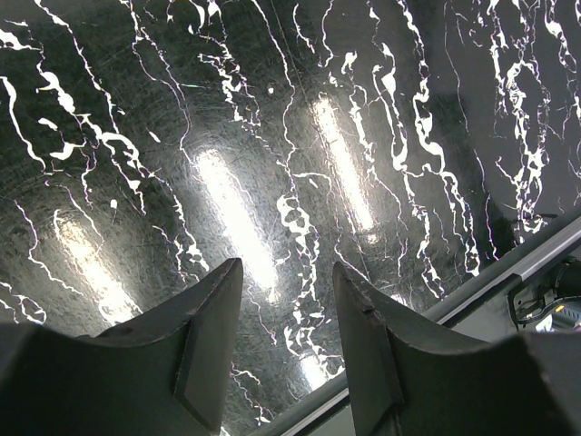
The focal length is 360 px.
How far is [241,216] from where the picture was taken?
306 millimetres

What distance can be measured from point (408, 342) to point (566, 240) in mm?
563

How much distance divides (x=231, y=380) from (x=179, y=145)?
0.22 m

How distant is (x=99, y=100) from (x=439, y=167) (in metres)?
0.33

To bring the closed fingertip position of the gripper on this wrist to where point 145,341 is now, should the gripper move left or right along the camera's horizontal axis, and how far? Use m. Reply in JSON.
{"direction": "left", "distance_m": 0.022}

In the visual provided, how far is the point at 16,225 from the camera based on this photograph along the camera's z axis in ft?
0.80

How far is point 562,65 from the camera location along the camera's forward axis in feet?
1.40

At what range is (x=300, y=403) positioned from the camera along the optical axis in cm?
36.5

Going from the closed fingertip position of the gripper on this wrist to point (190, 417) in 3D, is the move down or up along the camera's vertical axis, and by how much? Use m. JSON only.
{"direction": "down", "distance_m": 0.025}

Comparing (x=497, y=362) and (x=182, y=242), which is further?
(x=182, y=242)

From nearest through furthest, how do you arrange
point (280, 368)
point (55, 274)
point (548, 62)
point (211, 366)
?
point (211, 366) < point (55, 274) < point (280, 368) < point (548, 62)

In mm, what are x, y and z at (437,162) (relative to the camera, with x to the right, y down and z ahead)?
(156, -64, 378)

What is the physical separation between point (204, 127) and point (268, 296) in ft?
0.52

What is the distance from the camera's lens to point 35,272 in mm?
254

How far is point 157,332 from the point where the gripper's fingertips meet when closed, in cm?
8.3

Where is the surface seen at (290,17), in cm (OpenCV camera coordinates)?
(-0.1, -17.0, 29.3)

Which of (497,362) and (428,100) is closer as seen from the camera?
(497,362)

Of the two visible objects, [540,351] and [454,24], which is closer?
[540,351]

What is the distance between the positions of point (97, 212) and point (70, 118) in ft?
0.22

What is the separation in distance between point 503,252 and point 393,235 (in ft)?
0.59

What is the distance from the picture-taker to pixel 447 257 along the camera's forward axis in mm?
409

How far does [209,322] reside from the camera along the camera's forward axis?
9.4cm

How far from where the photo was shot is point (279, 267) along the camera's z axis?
1.075 feet

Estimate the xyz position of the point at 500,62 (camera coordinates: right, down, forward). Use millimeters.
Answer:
(232, -177, 389)

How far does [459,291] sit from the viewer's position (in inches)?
16.89

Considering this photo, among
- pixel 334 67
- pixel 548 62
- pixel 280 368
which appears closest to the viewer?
pixel 334 67

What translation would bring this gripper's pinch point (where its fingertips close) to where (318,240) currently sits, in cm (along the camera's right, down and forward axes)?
(2.7, -0.1, 18.9)
